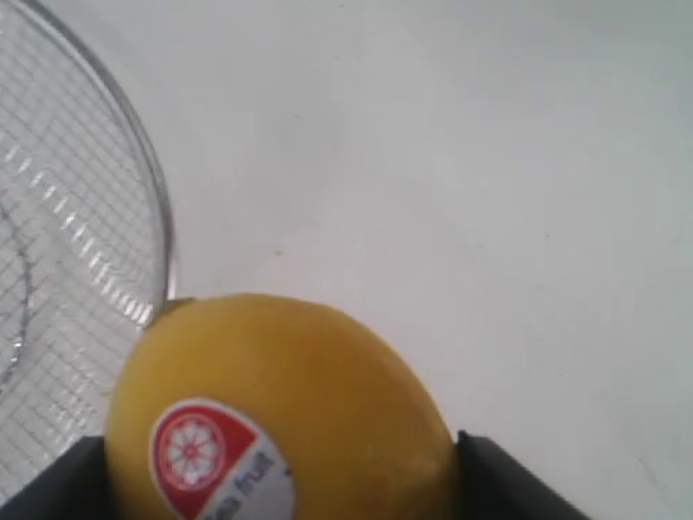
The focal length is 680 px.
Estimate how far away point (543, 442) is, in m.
0.311
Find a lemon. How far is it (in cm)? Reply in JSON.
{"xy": [282, 458], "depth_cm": 9.2}
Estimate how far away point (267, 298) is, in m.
0.110
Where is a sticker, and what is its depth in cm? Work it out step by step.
Location: (220, 473)
Opposite edges: (180, 516), (264, 432)
Size in pixels = √((264 − 180)² + (516 − 432)²) = 119 px
Actual size ≈ 1.6 cm
Depth = focal length × actual size / size in pixels = 680 × 1.6 / 119 = 9.1 cm
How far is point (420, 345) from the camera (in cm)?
30.3
